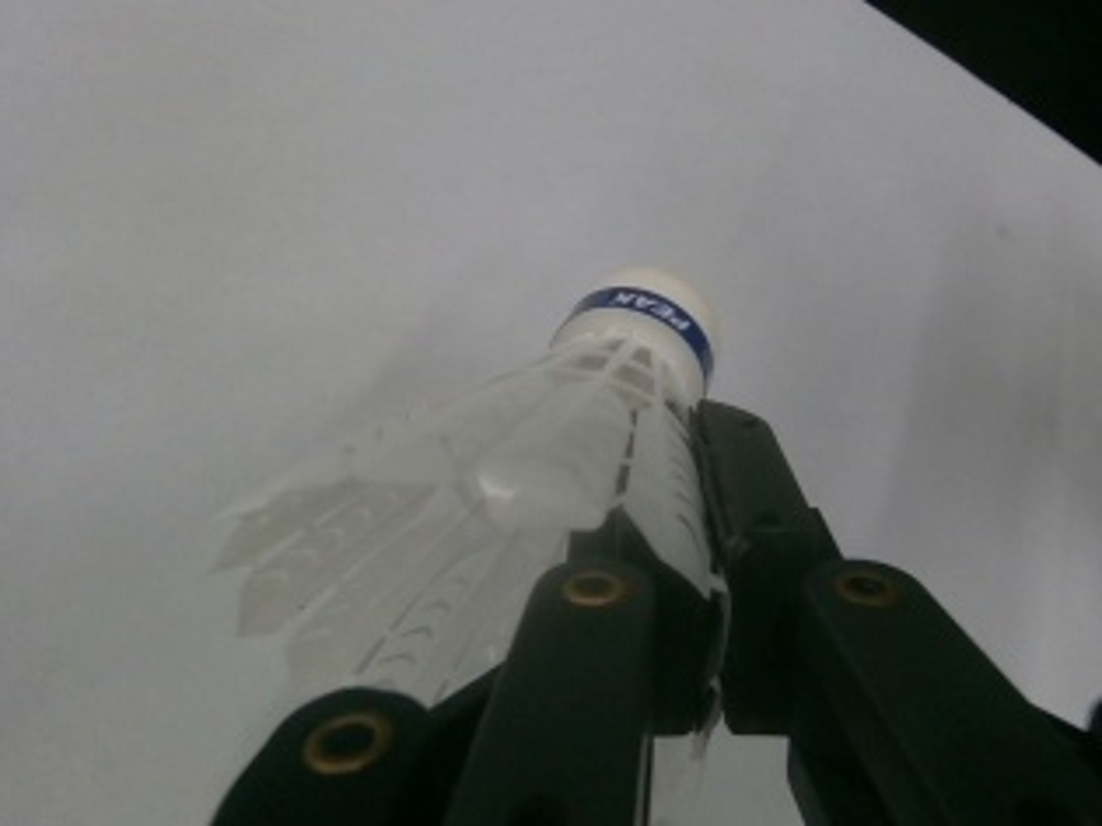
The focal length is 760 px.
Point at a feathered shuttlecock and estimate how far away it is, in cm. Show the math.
Pixel: (589, 411)
Endpoints: (287, 663), (686, 418)
Apparent span = sqrt((686 - 287)^2 + (663 - 418)^2) = 468 px
True span ≈ 6.5 cm
Distance from the camera = focal length * true span / apparent span = 760 * 6.5 / 468 = 10.6 cm
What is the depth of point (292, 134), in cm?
17.0
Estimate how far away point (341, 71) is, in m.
0.185
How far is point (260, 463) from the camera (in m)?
0.134
